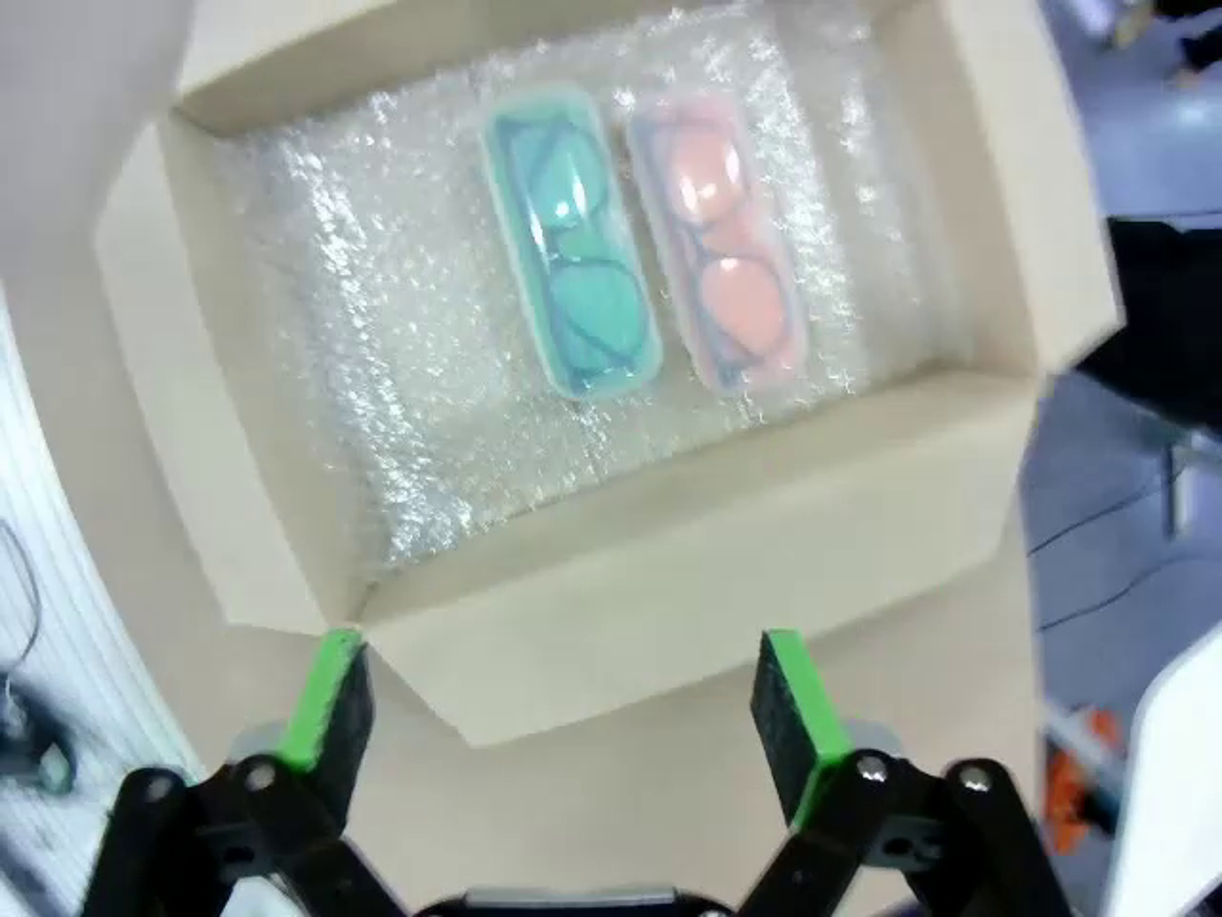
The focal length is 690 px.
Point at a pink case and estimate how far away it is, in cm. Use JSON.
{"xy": [690, 144], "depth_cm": 32.2}
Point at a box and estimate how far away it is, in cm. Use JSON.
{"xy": [592, 606], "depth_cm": 30.9}
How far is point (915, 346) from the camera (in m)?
0.367
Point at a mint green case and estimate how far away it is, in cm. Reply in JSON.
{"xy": [554, 182], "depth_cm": 31.3}
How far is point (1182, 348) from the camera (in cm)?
60.0
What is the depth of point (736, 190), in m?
0.329
